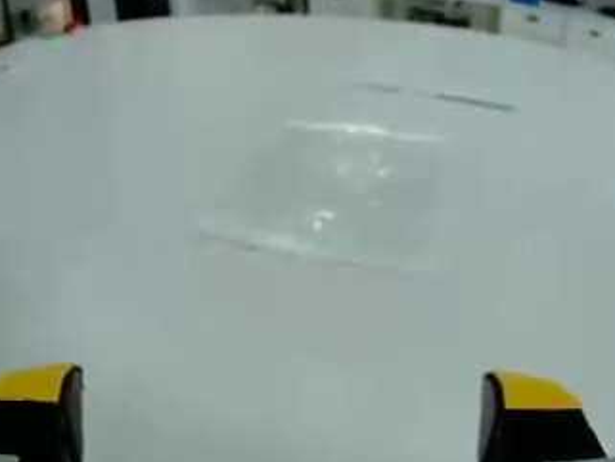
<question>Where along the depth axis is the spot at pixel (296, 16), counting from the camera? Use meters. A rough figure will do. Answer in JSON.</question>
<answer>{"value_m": 1.04}</answer>
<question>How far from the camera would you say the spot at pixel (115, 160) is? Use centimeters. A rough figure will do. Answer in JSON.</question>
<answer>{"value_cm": 38}</answer>
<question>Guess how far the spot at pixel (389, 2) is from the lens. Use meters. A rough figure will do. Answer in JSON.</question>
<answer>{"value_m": 2.27}</answer>
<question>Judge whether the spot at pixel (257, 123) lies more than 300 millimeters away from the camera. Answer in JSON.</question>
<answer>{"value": true}</answer>
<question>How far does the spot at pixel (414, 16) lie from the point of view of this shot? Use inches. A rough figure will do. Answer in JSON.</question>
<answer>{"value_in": 137}</answer>
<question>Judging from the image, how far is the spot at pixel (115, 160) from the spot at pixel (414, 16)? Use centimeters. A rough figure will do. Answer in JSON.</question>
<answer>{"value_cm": 391}</answer>
